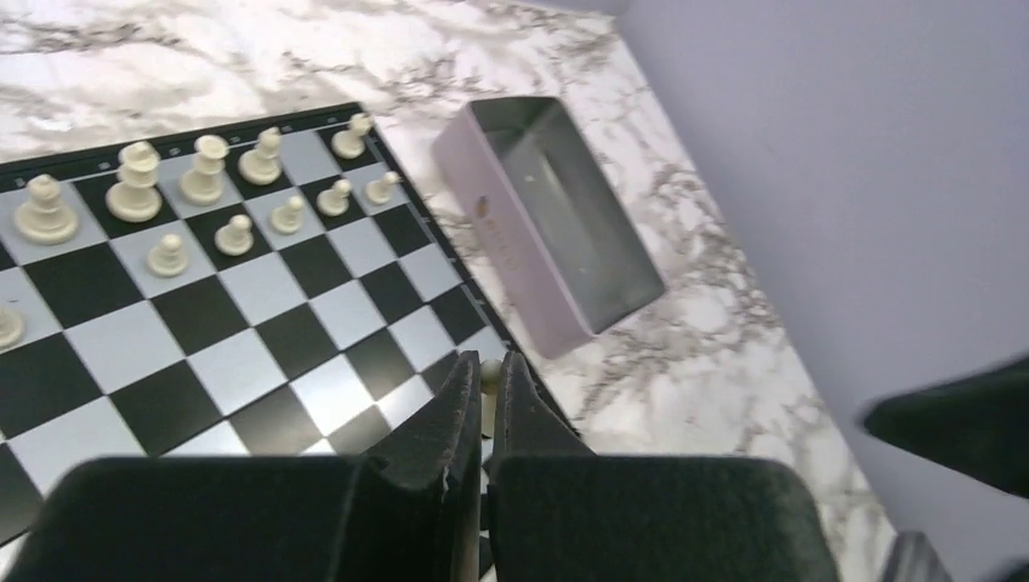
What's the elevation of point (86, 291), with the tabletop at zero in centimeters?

Approximately 1.8 cm

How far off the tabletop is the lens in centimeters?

Approximately 28.4 cm

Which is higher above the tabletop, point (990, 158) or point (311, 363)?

Point (990, 158)

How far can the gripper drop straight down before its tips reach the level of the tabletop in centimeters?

Approximately 16.5 cm

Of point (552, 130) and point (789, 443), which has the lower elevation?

Point (789, 443)

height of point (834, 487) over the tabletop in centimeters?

Approximately 0.0 cm

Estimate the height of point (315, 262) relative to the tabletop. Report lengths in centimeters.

Approximately 1.7 cm

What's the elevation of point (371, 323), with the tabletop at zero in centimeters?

Approximately 1.7 cm

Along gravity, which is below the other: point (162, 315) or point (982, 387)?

Point (162, 315)

